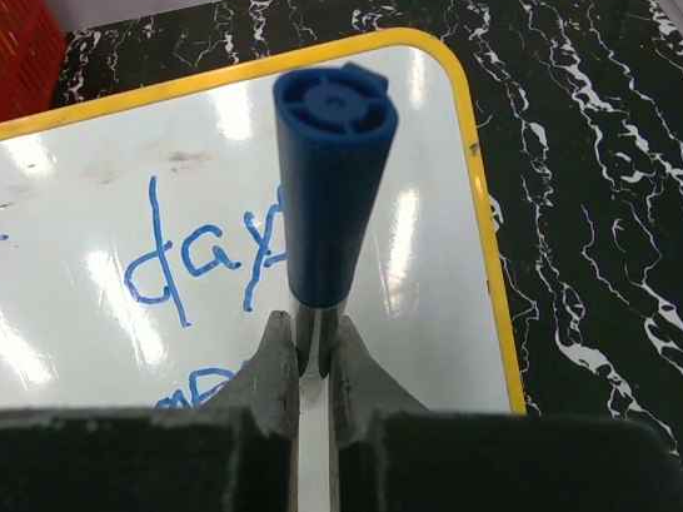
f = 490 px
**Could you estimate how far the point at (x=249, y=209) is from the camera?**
About 18.2 cm.

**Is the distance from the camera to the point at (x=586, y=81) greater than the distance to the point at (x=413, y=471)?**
Yep.

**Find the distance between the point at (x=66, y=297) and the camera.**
About 18.1 cm.

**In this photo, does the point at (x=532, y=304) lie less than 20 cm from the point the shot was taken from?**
Nope.

